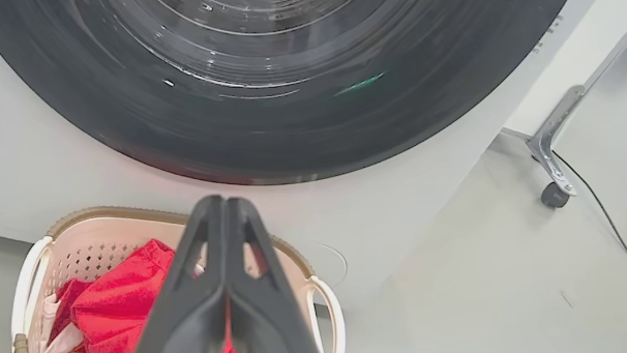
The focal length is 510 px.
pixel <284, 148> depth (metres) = 0.407
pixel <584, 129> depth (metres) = 1.555
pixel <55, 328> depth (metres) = 0.420
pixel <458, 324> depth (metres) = 0.739
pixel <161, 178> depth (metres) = 0.459
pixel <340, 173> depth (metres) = 0.432
